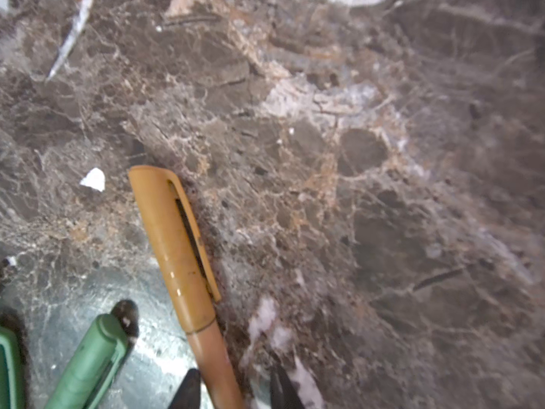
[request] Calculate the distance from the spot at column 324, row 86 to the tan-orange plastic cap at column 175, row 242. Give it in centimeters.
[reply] Best guess: 7.4 centimeters.
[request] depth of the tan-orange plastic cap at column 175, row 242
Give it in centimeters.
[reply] That's 8.6 centimeters.
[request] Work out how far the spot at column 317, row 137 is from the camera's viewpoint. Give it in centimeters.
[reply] Its depth is about 9.7 centimeters.
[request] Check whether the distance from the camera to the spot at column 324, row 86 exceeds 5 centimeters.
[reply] yes
